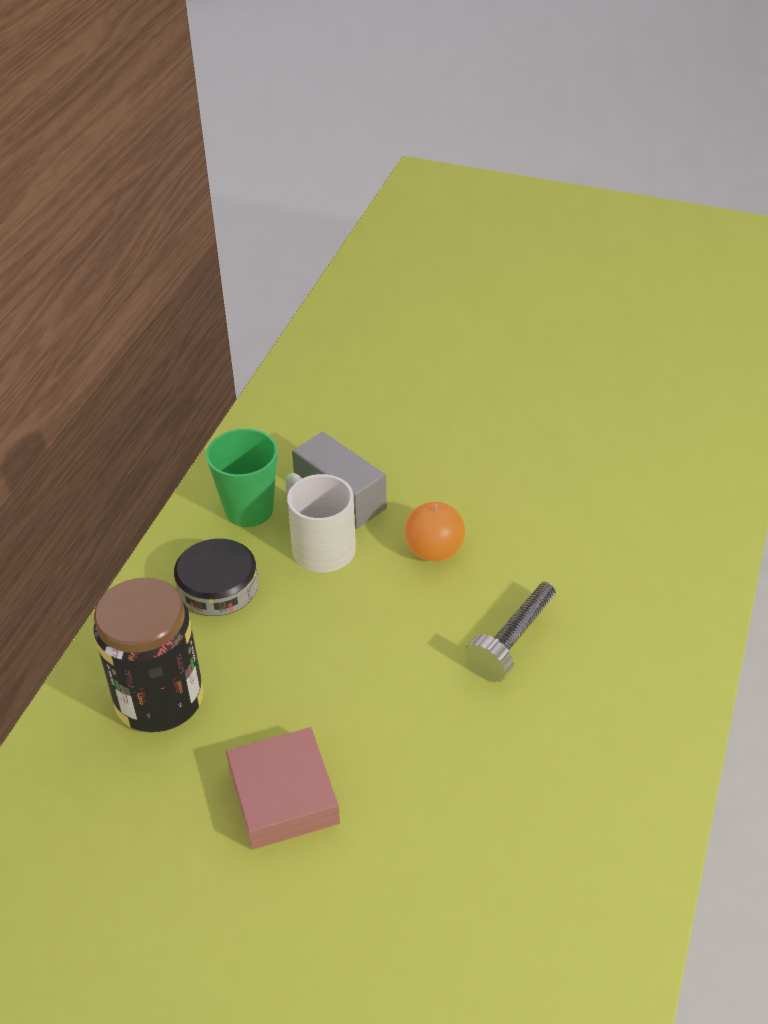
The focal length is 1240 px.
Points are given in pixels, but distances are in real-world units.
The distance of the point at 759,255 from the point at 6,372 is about 3.4 ft.
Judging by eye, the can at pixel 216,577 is 4.2 ft from the camera.
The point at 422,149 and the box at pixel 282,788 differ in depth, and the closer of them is the box at pixel 282,788.
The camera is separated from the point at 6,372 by 5.5 ft.
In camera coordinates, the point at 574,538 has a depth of 4.4 ft.
